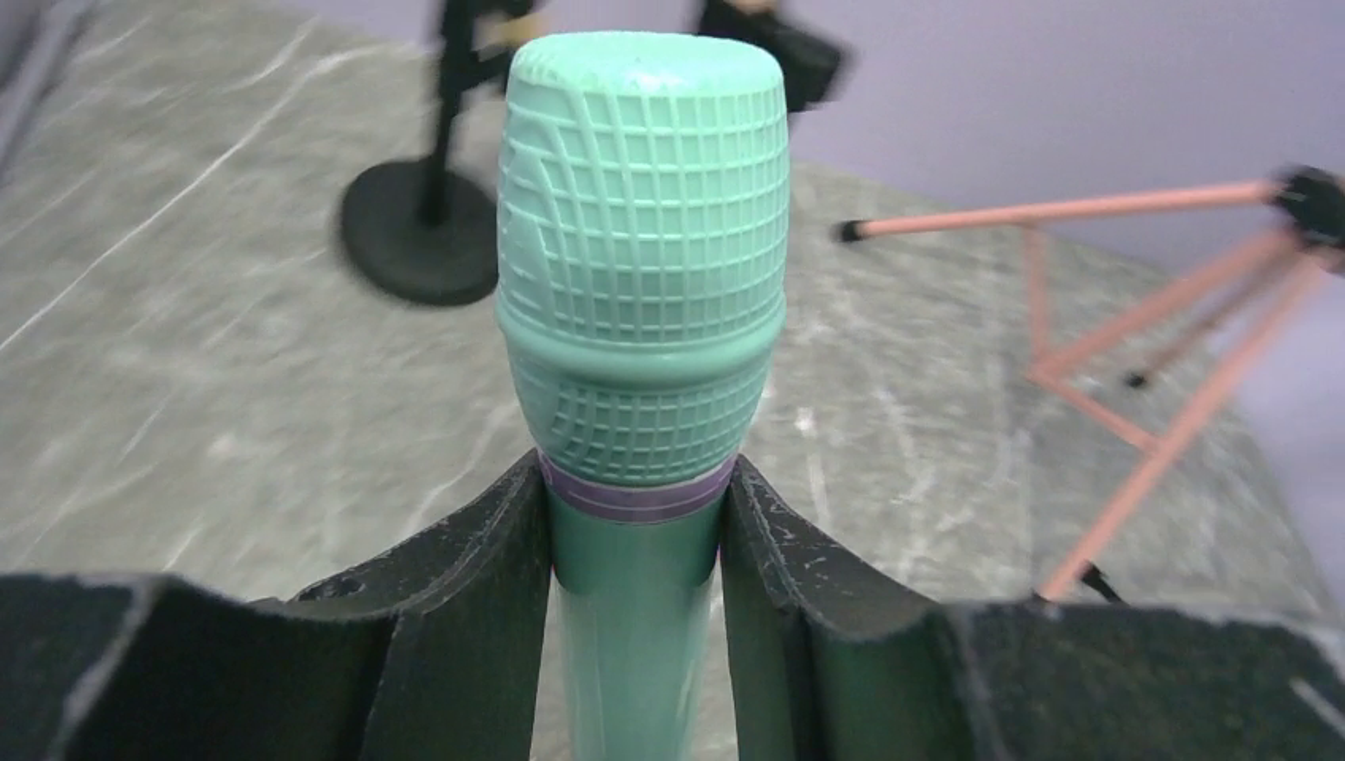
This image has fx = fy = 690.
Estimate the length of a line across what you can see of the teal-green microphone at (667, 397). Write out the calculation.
Real size: about 3.8 cm
Edges: (517, 394), (758, 400)
Apparent size = sqrt((758 - 517)^2 + (400 - 394)^2) = 241 px
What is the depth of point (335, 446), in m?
0.377
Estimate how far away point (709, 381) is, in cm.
9.8
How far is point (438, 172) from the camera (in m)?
0.407
